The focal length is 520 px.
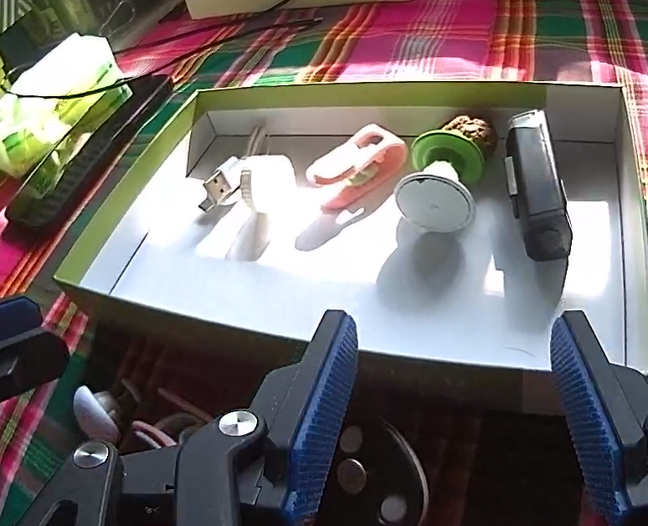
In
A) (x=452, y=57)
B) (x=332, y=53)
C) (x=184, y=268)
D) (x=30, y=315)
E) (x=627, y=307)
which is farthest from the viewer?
(x=332, y=53)

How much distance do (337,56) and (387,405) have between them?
0.26 meters

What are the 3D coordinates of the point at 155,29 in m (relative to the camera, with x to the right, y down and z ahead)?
(-0.203, -0.250, 0.519)

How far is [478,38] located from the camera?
32.0 cm

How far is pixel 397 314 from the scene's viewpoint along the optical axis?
0.20 meters

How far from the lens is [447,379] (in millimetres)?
151

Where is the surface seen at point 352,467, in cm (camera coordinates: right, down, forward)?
(0.6, 5.9, 14.2)

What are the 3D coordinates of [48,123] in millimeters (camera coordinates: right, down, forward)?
(-236, -103, 374)

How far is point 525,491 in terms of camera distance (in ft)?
0.47

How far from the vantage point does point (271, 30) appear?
419 mm

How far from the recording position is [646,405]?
76 mm

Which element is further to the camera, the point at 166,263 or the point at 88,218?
the point at 88,218

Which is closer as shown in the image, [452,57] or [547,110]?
[547,110]

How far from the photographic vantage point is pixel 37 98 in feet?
1.21

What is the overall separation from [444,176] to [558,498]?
126 mm

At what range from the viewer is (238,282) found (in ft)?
0.77

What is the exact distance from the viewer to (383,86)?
246 mm

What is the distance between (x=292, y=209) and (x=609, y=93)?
16.2 centimetres

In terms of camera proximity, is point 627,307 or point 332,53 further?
point 332,53

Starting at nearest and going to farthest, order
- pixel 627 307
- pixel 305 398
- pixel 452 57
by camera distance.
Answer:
pixel 305 398 < pixel 627 307 < pixel 452 57

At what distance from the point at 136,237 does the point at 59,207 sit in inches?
3.62

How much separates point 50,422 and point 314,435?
0.635 ft

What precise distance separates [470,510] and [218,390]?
0.351 ft
